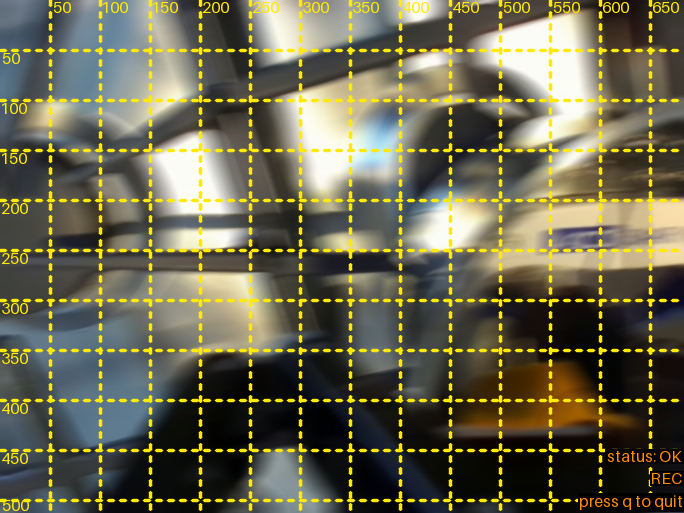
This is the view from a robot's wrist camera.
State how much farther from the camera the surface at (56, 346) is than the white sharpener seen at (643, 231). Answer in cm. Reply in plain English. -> by 11.0 cm
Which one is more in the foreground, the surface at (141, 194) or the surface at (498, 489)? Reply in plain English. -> Pretty sure it's the surface at (498, 489).
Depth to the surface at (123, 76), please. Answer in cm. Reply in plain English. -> Around 28.6 cm.
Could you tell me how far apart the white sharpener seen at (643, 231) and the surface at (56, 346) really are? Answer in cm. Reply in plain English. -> Looks like 33.7 cm.
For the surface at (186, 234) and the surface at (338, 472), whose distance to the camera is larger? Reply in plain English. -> That's the surface at (186, 234).
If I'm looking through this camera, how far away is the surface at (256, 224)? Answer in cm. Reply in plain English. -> The surface at (256, 224) sits about 26.4 cm away.
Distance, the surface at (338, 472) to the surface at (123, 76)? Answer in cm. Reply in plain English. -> ~25.8 cm
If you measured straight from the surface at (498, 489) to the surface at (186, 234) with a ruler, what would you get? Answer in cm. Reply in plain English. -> ~26.5 cm
